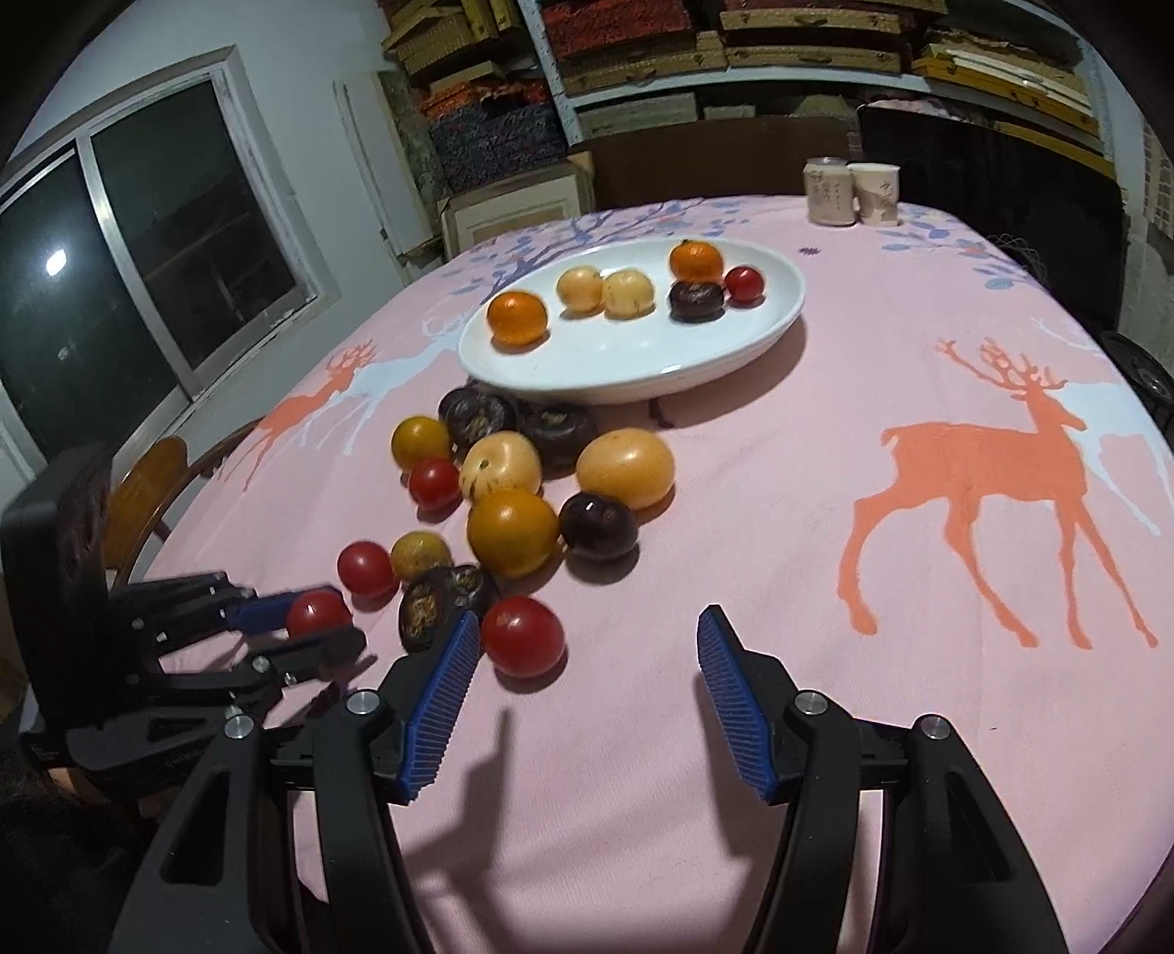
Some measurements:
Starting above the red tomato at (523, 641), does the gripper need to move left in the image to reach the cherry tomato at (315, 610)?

yes

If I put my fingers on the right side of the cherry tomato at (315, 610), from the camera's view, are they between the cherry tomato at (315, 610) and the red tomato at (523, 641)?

yes

